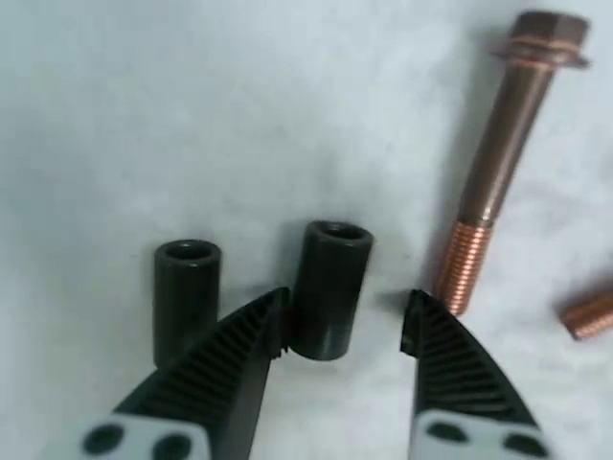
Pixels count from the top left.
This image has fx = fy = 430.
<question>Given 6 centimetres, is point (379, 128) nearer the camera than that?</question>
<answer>no</answer>
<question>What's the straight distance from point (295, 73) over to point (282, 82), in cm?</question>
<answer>approximately 0.4 centimetres</answer>
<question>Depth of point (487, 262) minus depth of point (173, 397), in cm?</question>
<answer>approximately 3.3 centimetres</answer>
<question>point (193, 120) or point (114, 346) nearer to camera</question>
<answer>point (193, 120)</answer>
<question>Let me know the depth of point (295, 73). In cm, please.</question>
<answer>approximately 10.9 centimetres</answer>
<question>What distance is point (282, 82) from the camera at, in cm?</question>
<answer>approximately 11.0 centimetres</answer>
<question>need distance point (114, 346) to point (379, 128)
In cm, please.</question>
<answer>approximately 10.7 centimetres</answer>
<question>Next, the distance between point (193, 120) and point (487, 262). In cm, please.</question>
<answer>approximately 8.9 centimetres</answer>
